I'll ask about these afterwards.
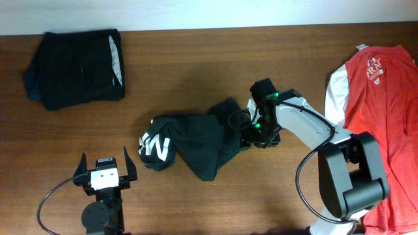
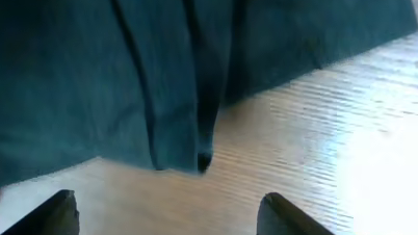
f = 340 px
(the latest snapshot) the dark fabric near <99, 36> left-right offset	left 1 inch
